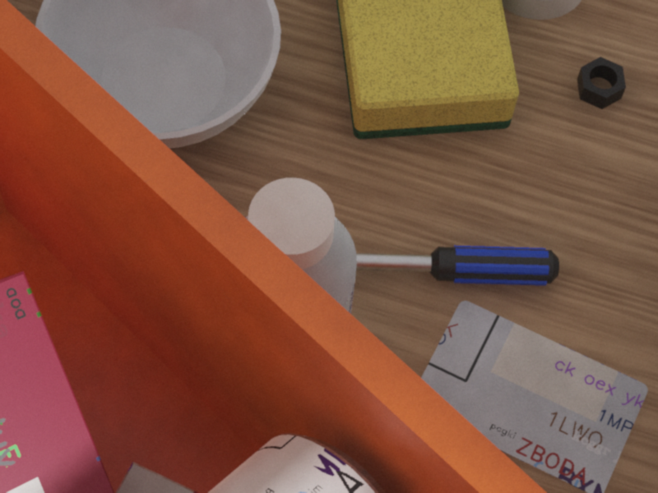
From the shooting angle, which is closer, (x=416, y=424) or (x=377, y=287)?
(x=416, y=424)

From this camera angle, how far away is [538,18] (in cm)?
67.5

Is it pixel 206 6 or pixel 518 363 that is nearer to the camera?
pixel 518 363

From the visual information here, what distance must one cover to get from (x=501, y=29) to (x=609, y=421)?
0.590 ft

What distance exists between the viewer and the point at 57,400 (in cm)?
46.4

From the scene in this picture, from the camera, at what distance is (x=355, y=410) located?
43.3cm

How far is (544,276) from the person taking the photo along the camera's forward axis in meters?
0.604

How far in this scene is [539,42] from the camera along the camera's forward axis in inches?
26.39

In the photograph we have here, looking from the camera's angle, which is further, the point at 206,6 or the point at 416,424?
the point at 206,6

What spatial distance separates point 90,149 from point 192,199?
44 mm

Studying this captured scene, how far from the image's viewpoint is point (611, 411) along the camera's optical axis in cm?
59.0

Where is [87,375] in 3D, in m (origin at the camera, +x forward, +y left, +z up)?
(0.587, 0.099, -0.053)

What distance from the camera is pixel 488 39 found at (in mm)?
636

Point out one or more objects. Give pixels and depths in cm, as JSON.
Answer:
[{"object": "card", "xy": [535, 397], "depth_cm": 59.1}, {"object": "nut", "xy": [604, 72], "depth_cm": 65.8}]

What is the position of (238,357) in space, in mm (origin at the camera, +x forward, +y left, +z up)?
(494, 31, -38)

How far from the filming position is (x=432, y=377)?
1.947 ft

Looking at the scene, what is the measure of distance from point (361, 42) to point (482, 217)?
0.308ft

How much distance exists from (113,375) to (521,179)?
0.199m
